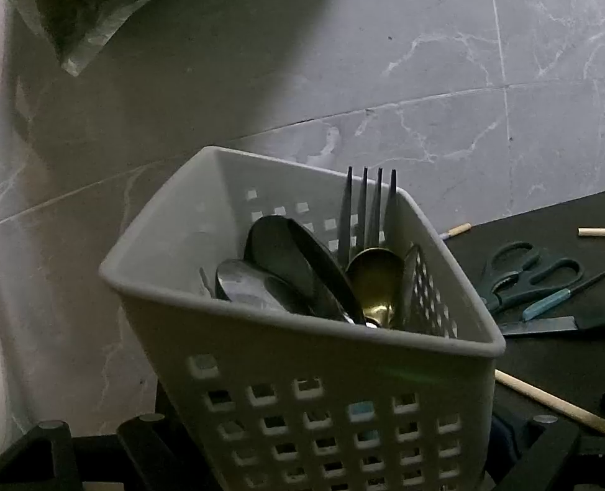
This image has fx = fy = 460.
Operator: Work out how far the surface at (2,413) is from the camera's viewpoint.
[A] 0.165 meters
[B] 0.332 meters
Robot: B
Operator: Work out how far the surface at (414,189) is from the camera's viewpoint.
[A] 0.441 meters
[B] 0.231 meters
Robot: A
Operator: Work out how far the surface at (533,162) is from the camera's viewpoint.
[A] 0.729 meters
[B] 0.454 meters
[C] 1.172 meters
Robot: B
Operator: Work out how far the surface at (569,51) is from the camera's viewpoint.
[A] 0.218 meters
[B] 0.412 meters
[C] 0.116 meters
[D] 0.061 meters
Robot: B
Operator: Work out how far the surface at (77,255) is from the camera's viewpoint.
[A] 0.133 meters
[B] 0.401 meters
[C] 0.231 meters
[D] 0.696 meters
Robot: B
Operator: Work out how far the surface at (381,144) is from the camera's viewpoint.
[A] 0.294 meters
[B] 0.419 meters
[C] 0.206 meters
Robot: B
